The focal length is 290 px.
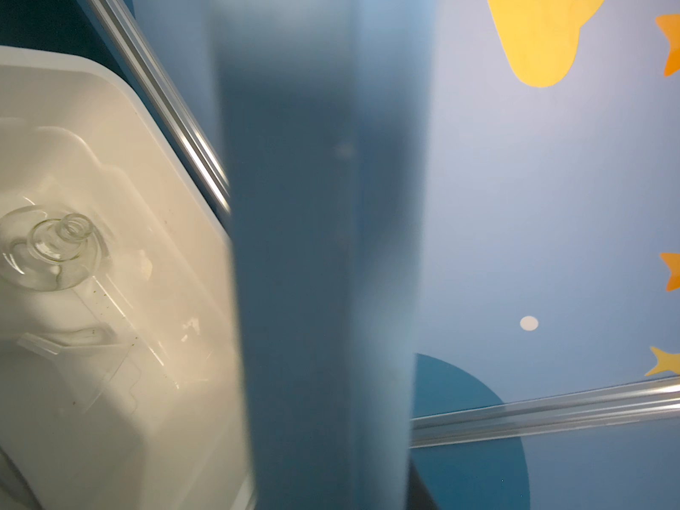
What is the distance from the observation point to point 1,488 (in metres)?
0.236

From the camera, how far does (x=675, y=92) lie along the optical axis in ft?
0.952

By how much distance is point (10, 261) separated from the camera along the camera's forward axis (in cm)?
25.6

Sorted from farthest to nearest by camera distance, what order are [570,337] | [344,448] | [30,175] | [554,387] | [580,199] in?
[554,387]
[570,337]
[580,199]
[30,175]
[344,448]

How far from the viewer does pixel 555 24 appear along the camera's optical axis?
11.27 inches

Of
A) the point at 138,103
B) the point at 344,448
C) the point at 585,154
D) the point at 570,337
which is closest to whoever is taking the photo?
the point at 344,448

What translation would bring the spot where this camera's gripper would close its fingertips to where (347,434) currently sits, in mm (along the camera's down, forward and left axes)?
(-2, -23, -3)

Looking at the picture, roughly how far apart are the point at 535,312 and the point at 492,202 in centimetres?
17.3

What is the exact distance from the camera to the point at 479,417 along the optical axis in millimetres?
517

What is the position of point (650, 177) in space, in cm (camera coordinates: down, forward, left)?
(-8.5, 32.6, -35.9)

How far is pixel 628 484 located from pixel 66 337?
2.449ft

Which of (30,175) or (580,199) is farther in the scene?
(580,199)

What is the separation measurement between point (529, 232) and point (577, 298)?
11.5cm

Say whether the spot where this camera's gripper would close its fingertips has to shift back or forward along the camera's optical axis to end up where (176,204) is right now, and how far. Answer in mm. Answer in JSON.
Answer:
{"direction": "forward", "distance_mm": 169}

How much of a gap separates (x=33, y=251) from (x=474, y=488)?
25.50 inches

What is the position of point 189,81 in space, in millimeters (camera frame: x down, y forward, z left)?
(-248, 416, 230)

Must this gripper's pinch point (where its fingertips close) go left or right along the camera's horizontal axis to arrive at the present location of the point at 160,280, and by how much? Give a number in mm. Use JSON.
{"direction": "left", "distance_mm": 194}

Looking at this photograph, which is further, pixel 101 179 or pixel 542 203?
pixel 542 203

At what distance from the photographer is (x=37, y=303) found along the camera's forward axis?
0.908 feet

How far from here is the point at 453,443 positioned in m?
0.532

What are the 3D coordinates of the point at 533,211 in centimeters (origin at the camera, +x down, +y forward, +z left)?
(-5.4, 37.0, -25.1)

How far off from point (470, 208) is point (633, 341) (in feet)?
0.943

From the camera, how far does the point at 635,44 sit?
0.280m

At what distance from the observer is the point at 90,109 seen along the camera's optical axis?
0.768 feet

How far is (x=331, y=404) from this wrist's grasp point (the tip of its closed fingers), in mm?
144

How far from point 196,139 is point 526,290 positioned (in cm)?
52.6

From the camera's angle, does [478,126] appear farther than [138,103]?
Yes
